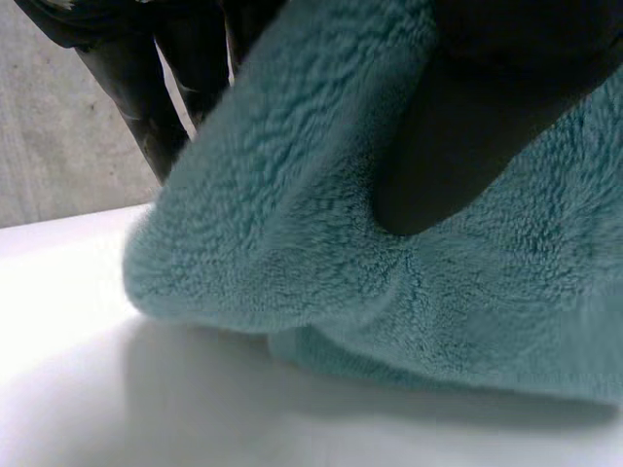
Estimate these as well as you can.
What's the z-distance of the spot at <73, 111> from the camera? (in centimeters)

53.2 cm

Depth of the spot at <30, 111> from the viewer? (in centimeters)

50.0 cm

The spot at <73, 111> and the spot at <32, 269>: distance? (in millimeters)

266 mm

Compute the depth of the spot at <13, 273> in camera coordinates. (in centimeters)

36.8 cm

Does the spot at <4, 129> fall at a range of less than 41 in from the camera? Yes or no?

yes

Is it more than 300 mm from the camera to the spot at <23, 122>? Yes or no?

yes

